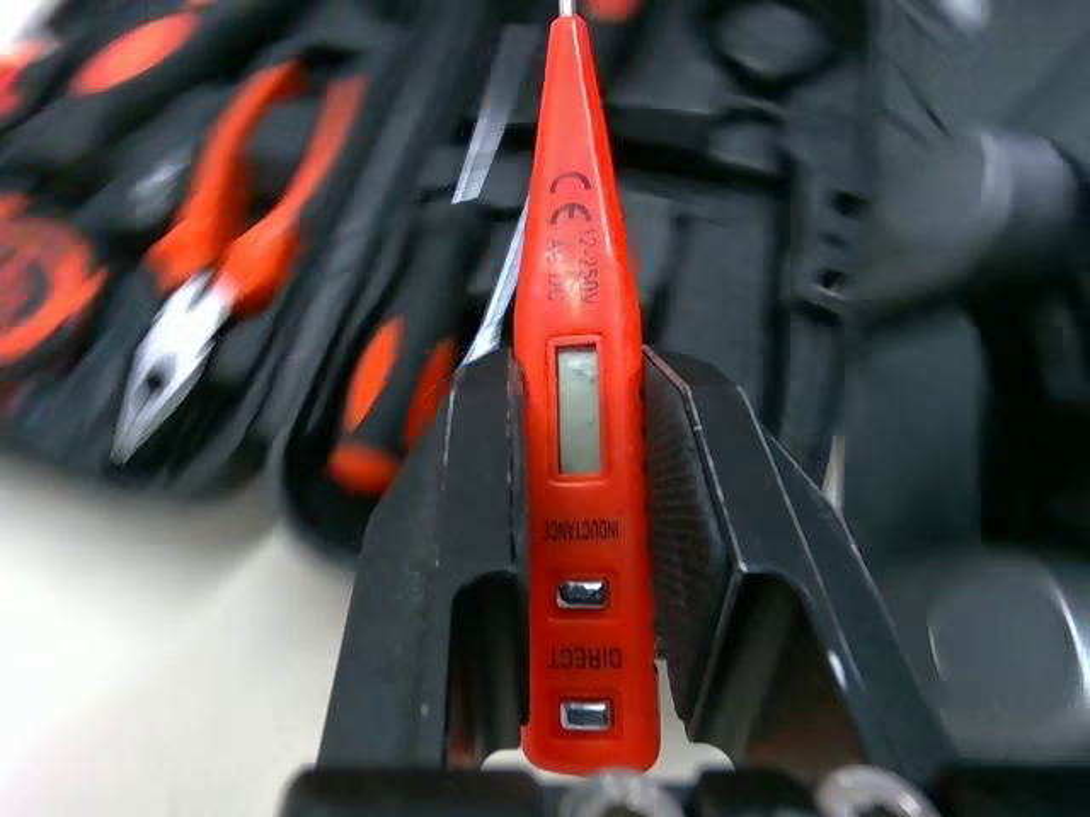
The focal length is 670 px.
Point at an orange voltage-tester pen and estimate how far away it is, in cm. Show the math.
Location: (579, 307)
Endpoints: (519, 392), (642, 388)
Span in pixels = √((642 − 519)² + (392 − 388)²) = 123 px
Real span ≈ 1.6 cm
Depth = focal length × real span ÷ span in pixels = 670 × 1.6 ÷ 123 = 8.7 cm
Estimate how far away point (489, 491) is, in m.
0.06
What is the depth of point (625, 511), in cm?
8.1
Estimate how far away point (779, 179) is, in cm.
19.5
